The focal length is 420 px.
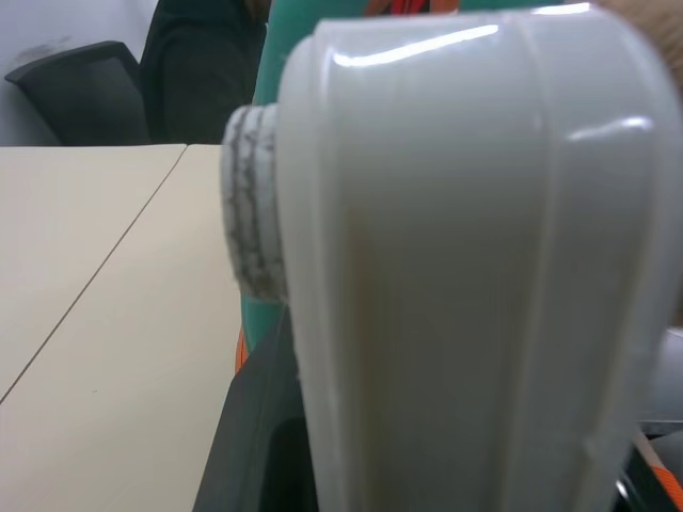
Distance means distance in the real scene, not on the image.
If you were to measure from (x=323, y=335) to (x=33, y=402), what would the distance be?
357mm

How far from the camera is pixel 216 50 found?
812mm

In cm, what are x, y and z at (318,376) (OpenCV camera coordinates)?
(-0.3, 1.7, 6.0)

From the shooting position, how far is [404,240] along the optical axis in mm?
55

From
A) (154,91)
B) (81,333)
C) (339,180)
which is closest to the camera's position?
(339,180)

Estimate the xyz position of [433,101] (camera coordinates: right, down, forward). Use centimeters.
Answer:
(1.2, -2.0, 5.5)

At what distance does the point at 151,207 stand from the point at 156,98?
1.593 feet

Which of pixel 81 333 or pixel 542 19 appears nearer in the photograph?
pixel 542 19

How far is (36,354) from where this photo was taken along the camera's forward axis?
348 mm

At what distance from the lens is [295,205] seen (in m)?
0.06

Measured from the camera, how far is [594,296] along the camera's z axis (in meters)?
0.06

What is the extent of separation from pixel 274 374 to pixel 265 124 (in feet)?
0.13

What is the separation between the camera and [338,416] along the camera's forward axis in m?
0.06

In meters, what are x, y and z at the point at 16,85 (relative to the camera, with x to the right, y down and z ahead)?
(-0.632, -0.335, 0.807)

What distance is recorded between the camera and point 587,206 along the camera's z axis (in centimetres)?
5.2

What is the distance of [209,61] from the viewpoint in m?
0.82

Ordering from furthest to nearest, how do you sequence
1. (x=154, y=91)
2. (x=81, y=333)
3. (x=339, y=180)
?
(x=154, y=91) → (x=81, y=333) → (x=339, y=180)

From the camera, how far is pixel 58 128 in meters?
0.88

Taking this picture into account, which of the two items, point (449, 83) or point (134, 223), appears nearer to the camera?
point (449, 83)

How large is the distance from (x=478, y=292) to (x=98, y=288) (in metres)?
0.43

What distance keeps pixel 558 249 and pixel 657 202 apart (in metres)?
0.01

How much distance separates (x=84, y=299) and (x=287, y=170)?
0.42 meters

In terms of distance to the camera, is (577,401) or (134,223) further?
(134,223)
